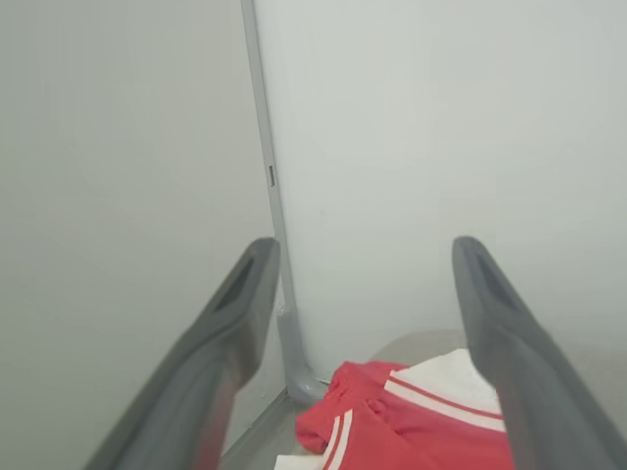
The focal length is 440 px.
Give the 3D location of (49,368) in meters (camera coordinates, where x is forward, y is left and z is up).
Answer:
(0.535, 0.295, -0.150)

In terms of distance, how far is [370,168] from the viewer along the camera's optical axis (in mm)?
703

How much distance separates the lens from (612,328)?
55.4cm

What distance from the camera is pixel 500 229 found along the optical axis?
1.986 ft

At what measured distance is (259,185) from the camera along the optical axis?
78.9 cm

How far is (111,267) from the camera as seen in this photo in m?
0.583

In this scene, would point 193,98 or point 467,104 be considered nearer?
point 467,104

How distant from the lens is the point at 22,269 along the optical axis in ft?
1.643

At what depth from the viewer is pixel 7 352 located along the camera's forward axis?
497 millimetres

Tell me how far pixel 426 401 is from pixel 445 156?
388 mm

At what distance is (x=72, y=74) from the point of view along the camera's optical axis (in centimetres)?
51.4

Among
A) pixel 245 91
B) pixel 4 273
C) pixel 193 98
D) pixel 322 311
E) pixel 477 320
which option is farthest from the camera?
pixel 322 311

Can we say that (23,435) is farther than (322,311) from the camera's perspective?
No

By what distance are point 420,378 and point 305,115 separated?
1.677 ft

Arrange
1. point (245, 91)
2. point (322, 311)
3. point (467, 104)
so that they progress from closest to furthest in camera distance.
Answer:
point (467, 104)
point (245, 91)
point (322, 311)

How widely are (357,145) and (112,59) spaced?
0.352 m

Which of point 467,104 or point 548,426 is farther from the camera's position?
point 467,104

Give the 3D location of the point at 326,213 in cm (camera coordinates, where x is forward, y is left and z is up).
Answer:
(78.6, -2.3, 4.0)

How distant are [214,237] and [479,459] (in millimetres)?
528

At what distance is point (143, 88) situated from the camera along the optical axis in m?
0.586

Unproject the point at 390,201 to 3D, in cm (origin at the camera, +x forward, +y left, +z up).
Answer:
(70.1, -12.5, 5.5)

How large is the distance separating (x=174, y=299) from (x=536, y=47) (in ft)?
1.974

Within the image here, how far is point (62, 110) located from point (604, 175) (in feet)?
2.111
